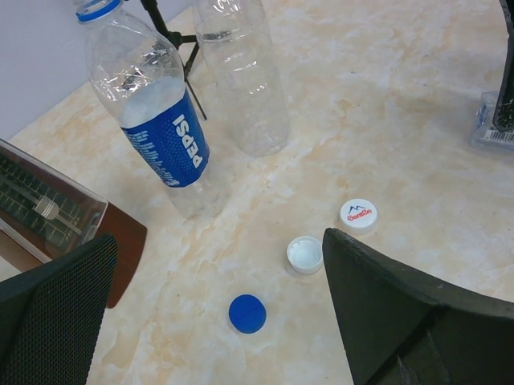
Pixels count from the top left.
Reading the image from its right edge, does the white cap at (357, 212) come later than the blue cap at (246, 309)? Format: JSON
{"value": "no"}
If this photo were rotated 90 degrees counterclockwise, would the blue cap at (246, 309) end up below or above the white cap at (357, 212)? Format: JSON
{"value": "below"}
